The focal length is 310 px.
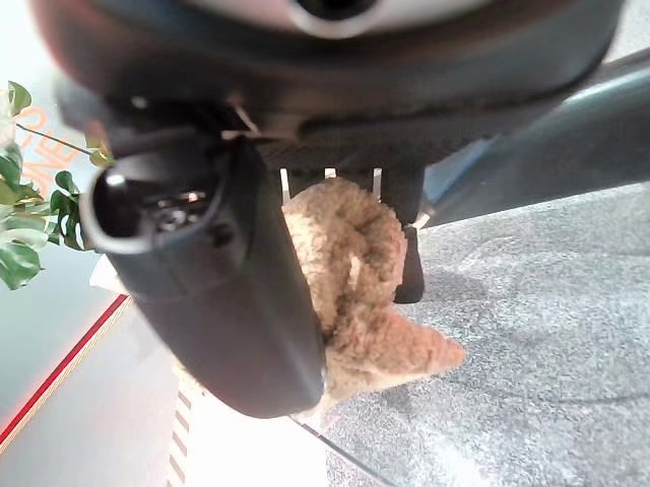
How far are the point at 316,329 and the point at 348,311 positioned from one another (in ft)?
0.038

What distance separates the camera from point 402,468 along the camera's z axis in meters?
0.447

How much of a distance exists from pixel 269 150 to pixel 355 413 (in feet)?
1.865

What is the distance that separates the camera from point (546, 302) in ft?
1.483

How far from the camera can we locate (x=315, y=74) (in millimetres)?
46

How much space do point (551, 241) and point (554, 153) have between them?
35.1cm

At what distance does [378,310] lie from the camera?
0.308 ft

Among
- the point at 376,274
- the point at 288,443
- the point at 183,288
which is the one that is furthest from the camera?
the point at 288,443

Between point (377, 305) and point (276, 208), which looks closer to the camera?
point (276, 208)

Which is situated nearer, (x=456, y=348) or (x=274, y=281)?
(x=274, y=281)

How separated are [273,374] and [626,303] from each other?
1.669 feet

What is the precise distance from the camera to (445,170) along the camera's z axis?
237 millimetres

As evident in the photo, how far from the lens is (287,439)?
0.598 meters

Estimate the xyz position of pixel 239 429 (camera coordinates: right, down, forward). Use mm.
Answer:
(-196, 399, 694)

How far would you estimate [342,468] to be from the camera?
1.642 ft

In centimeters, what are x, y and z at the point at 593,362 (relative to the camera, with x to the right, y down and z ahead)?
(33.7, 13.8, 38.6)

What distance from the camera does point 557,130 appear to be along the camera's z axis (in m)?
0.197
